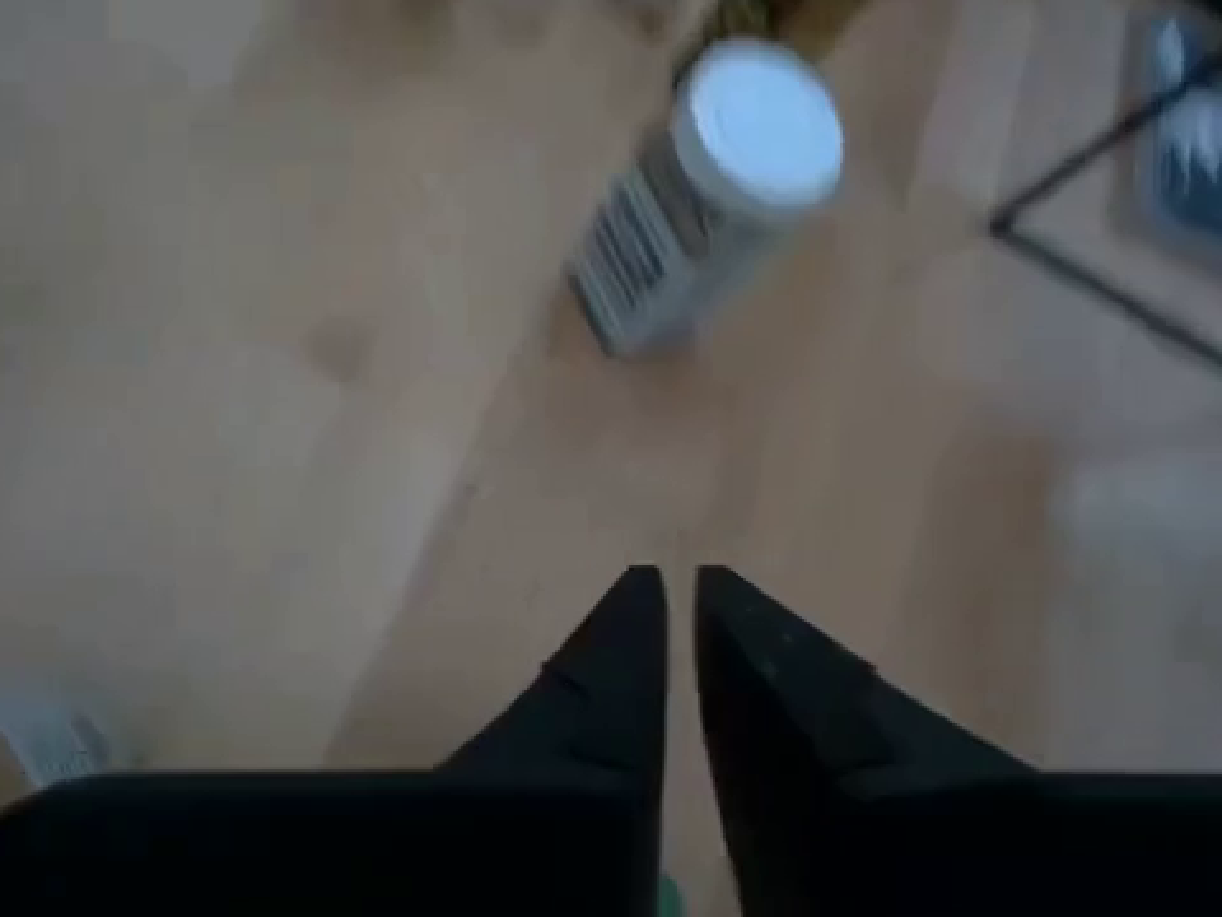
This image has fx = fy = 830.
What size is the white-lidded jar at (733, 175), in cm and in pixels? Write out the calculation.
Physical size ≈ 11.2 cm
Edge pixels: (614, 352), (807, 65)
Size in the image = √((807 - 614)² + (352 - 65)²) = 346 px
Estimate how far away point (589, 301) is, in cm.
29.4
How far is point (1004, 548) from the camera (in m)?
0.340
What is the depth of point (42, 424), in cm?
23.8
